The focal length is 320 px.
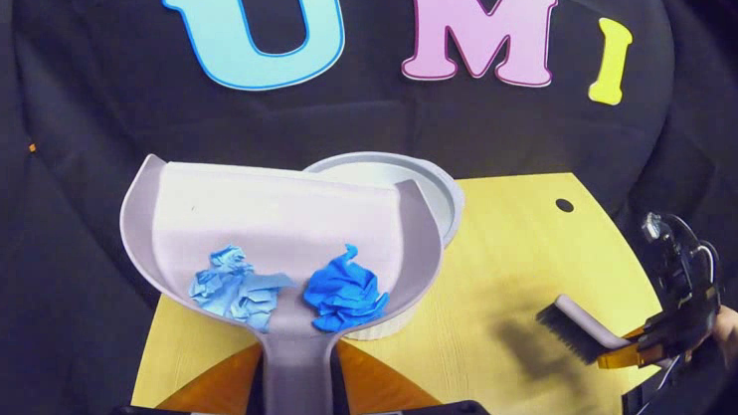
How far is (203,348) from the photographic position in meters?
0.395

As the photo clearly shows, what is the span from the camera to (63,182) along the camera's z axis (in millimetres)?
389

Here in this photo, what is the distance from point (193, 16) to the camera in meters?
0.359

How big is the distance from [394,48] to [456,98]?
167 millimetres

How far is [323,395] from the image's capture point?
9.6cm

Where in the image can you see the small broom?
(578, 329)

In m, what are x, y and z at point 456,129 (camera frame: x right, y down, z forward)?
(0.191, -0.185, 0.646)

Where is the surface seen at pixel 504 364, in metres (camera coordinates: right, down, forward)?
(0.225, 0.259, 0.402)

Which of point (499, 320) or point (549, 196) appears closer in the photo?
point (499, 320)

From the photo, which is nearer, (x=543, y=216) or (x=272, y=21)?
(x=272, y=21)

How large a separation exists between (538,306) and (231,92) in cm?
68.5

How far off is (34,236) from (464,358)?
0.780m

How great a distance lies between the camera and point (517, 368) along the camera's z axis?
0.394 metres

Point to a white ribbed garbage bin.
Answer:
(429, 187)

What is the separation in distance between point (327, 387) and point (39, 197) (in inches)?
24.64

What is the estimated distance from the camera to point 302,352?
11.3 cm

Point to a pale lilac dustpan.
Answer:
(274, 237)

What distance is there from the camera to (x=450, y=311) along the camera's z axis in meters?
0.484

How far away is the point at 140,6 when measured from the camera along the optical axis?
306mm
